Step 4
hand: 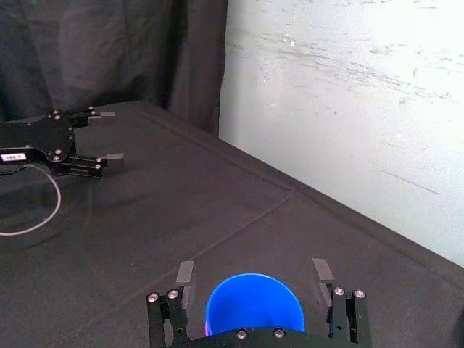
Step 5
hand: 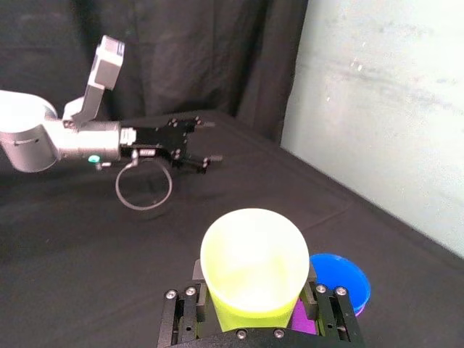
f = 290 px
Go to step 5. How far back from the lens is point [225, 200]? 0.517 m
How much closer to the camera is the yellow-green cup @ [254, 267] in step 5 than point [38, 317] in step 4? 0.086 m
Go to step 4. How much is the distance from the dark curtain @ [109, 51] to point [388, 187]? 0.742 m
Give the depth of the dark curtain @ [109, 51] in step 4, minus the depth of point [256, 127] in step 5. -0.297 m
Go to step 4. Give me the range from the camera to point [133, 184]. 0.466 m
